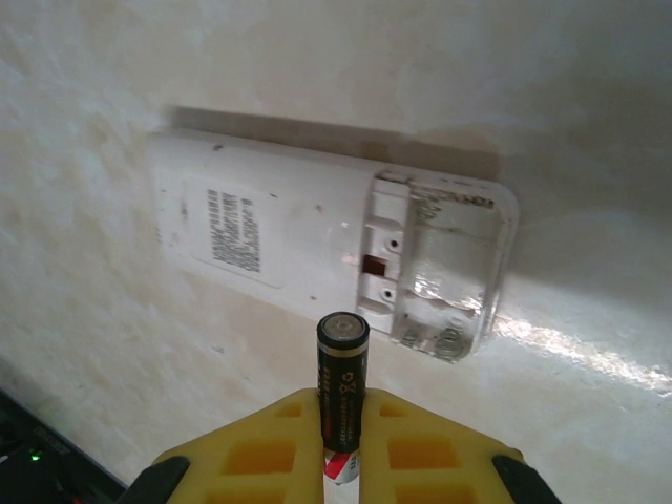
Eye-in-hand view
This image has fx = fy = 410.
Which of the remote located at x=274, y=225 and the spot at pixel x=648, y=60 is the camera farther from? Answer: My answer is the remote located at x=274, y=225.
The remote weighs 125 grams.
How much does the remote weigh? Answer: 125 grams
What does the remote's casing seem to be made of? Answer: White plastic
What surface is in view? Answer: It is a pale, glossy surface with a mottled beige pattern.
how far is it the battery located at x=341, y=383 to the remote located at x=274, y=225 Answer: My estimate is 2.4 inches.
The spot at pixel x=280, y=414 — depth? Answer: About 3.1 inches.
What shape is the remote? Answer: It is a long rectangle with rounded corners.
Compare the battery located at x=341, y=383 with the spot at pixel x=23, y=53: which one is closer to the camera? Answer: The battery located at x=341, y=383, by the look of it.
